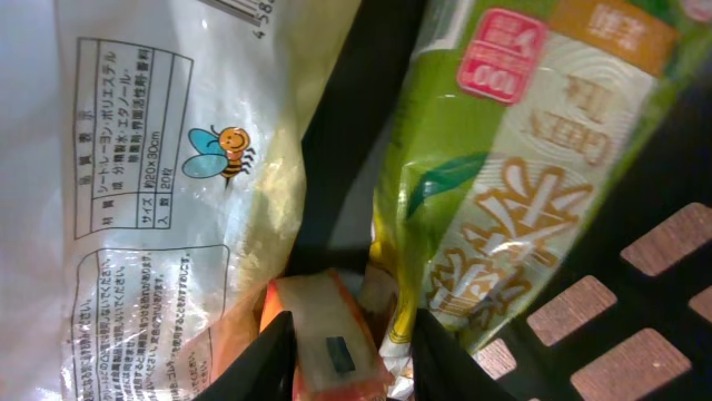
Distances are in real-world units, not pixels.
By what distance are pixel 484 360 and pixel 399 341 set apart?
51mm

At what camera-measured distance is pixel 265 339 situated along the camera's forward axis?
7.7cm

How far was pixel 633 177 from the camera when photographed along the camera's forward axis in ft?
0.379

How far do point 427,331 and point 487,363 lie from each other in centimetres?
5.3

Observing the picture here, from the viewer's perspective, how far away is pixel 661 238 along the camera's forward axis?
10.7 centimetres

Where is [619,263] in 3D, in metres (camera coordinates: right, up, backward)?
(0.081, -0.019, -0.111)

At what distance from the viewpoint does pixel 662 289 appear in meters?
0.100

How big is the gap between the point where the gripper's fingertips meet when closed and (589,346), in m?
0.070

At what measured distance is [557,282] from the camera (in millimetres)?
121

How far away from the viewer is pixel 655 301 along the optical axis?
10.0cm

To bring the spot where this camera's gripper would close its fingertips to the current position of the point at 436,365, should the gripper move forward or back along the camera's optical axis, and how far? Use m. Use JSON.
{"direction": "back", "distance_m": 0.025}

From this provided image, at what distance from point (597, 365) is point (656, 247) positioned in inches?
1.56

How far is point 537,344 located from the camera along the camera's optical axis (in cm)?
11.4

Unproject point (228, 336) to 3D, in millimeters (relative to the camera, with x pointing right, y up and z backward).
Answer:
(-36, -38, -100)

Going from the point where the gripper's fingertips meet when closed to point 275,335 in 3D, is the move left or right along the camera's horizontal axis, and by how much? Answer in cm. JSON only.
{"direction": "left", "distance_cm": 1.7}

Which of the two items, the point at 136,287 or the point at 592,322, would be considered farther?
the point at 592,322

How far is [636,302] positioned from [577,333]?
18mm

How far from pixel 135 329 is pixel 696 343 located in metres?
0.140

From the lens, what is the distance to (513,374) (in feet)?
0.374

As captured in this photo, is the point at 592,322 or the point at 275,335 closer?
the point at 275,335

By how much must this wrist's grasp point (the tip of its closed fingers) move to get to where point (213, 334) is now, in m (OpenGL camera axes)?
(-0.038, -0.002, -0.002)

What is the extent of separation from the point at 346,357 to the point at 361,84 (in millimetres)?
73

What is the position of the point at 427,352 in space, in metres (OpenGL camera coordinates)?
(0.015, -0.032, -0.077)

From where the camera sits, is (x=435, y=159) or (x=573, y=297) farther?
(x=573, y=297)

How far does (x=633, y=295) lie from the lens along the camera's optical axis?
0.342ft
